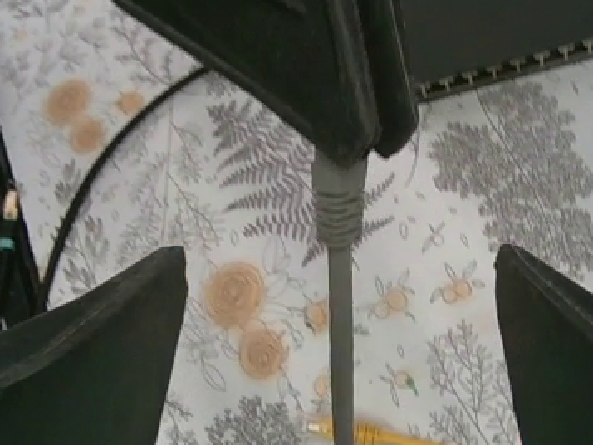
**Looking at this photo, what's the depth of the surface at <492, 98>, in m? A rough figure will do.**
0.39

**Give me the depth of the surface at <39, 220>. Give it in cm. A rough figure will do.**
46

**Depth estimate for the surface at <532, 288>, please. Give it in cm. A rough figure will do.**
12

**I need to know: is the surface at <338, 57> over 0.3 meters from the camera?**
No

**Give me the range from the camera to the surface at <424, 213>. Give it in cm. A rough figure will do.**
38

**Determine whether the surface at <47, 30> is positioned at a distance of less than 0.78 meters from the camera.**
Yes

